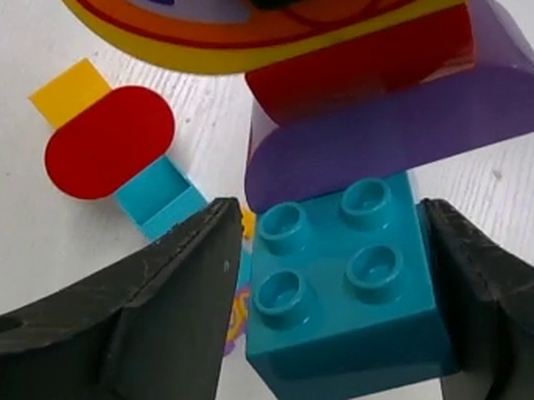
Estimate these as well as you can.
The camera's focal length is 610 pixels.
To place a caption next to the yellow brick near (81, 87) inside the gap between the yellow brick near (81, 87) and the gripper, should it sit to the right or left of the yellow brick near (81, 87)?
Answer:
right
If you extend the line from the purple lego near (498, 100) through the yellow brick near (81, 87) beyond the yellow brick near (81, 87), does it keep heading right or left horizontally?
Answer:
left
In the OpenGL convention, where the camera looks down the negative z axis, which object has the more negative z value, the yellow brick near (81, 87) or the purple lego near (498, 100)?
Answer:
the yellow brick
